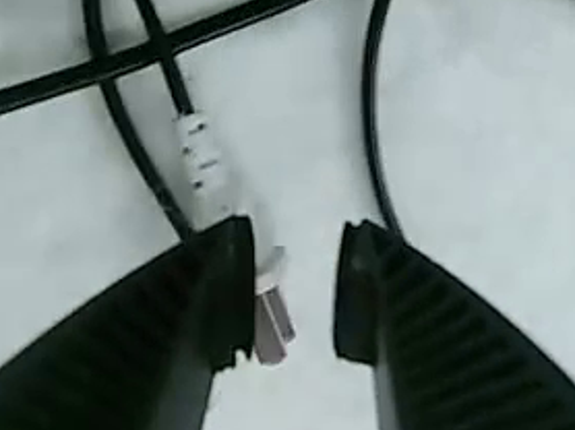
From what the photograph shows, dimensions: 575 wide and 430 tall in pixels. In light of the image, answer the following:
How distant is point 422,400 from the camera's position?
9.8 centimetres

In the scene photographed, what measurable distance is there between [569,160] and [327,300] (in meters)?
0.071

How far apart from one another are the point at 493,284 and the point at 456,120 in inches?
1.59

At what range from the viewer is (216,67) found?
7.98 inches

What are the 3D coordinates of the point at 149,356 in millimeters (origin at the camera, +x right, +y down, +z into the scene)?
(-15, 15, 105)

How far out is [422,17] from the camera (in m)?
0.217

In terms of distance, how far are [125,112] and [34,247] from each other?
0.034 metres

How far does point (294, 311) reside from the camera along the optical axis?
21.6cm

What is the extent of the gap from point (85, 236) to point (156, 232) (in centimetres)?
1.5

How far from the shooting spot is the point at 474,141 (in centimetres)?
22.5

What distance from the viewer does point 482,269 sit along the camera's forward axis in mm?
229

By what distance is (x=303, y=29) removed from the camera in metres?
0.208

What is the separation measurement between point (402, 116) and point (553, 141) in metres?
0.041

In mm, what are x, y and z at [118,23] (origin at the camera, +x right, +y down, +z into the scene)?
(-36, -40, 196)

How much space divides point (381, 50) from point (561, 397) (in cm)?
12.9

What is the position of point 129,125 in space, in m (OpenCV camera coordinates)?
(-0.032, -0.018, 0.191)

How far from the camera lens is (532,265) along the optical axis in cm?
23.3

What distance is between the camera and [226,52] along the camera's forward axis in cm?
20.3
